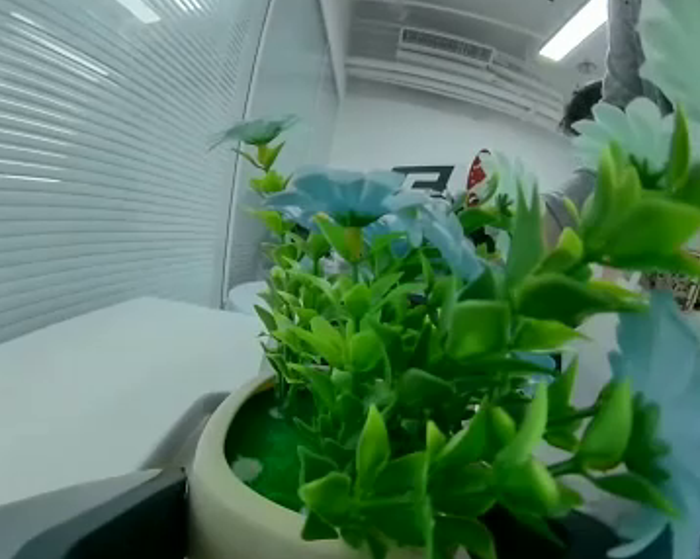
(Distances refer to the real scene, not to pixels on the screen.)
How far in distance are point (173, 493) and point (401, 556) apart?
0.062 metres

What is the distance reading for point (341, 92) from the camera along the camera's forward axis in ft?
9.369

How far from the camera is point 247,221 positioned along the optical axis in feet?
4.046

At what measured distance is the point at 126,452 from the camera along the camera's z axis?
0.155 m

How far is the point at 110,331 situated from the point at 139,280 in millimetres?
325

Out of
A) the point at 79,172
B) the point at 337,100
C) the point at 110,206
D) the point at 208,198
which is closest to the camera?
the point at 79,172

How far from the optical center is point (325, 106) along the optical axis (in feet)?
7.754

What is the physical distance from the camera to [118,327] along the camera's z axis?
1.192ft

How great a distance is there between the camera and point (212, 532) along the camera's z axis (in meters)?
0.055

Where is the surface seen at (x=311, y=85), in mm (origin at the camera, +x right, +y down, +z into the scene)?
(-233, -1298, 1811)

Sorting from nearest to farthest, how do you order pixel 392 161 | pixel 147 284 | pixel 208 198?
pixel 147 284 → pixel 208 198 → pixel 392 161

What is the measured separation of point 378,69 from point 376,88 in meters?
0.361

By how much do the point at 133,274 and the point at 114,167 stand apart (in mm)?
246

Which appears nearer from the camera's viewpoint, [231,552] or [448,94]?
[231,552]

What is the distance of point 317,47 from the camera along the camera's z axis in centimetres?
173.0

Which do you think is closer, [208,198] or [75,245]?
[75,245]

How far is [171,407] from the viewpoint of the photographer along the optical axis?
0.222m

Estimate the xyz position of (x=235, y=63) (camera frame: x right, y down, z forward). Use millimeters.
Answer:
(-360, -727, 845)

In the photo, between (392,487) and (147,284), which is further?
(147,284)

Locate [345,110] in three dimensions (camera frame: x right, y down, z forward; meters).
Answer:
(-0.036, -1.894, 3.142)

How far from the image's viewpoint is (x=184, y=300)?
830mm

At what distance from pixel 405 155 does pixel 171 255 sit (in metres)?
2.986

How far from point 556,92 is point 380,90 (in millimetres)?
1940
